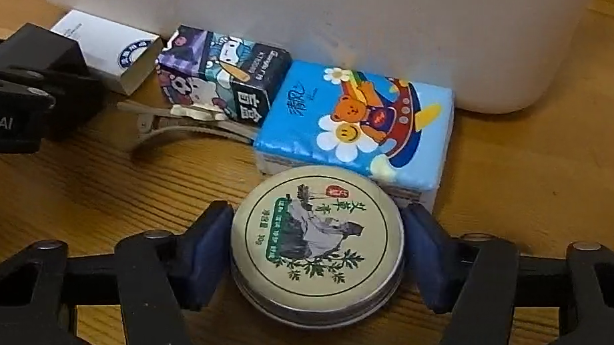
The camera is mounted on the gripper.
[request] What's the round tin at pixel 318,237's width in m?
[reply] 0.045 m
[request] How far away from the viewer does the round tin at pixel 318,237 sit in m?
[reply] 0.128 m
